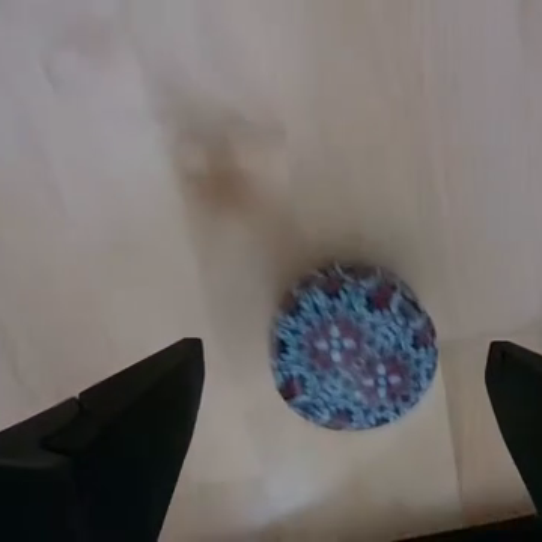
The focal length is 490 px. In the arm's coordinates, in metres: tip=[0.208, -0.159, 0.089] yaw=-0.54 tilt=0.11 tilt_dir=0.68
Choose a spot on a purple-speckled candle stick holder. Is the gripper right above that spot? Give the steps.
Purple-speckled candle stick holder: pixel (350, 347)
Spot straight below the gripper: (321, 286)
Offset right in the picture ≈ 0.009 m
Offset up in the picture ≈ -0.021 m
Picture right, in the arm's axes = (cos(yaw), sin(yaw)) = (cos(-0.54), sin(-0.54)) = (0.858, -0.514)
Picture up, in the arm's axes = (-sin(yaw), cos(yaw)) = (0.514, 0.858)
Move = offset right × picture right + offset up × picture up = 0.009 × (0.858, -0.514) + (-0.021) × (0.514, 0.858) = (-0.003, -0.023) m
Target = tip + move = (0.208, -0.159) + (-0.003, -0.023) = (0.205, -0.182) m
Distance to move = √((-0.003)² + (-0.023)²) = 0.023 m
Lined up (within 0.02 m)? 0.023 ≥ 0.02, so no
